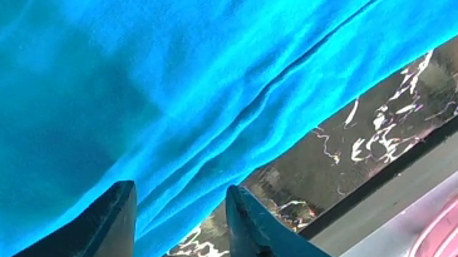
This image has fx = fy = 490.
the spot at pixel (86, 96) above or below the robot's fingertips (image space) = above
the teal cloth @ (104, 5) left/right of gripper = left
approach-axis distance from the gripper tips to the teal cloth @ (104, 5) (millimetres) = 14
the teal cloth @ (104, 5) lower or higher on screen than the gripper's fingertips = higher
